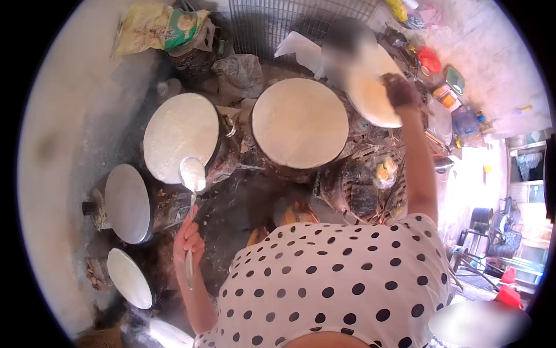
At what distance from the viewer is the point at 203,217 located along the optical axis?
4.895 ft

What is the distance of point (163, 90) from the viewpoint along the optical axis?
1058 millimetres

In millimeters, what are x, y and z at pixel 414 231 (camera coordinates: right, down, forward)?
(219, 91, 239)

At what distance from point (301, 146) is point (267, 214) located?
3.151 feet

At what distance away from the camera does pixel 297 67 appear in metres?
1.480

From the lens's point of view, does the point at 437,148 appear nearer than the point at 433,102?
No

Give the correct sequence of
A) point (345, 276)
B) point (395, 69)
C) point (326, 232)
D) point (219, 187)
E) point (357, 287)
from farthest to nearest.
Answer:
1. point (219, 187)
2. point (395, 69)
3. point (326, 232)
4. point (345, 276)
5. point (357, 287)

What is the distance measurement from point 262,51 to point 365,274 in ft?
5.957

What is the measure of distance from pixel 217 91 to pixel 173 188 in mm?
1064

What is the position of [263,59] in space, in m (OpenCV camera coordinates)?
(-0.233, -1.160, 1.440)

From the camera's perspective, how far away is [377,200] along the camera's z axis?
0.759m

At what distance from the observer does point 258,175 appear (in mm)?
1518

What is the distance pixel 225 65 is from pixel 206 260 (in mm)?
1805

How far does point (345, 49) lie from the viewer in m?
0.646

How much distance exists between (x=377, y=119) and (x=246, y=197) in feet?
3.910

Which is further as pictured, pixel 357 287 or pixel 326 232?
pixel 326 232

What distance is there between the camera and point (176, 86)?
114.6 cm

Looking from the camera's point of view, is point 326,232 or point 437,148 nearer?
point 326,232

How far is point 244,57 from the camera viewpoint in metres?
1.203

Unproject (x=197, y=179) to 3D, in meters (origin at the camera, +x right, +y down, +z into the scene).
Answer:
(-0.256, 0.002, 0.454)

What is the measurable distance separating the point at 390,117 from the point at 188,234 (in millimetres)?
831

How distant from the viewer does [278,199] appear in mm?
1464

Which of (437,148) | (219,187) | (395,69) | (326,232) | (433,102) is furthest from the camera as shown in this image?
(219,187)
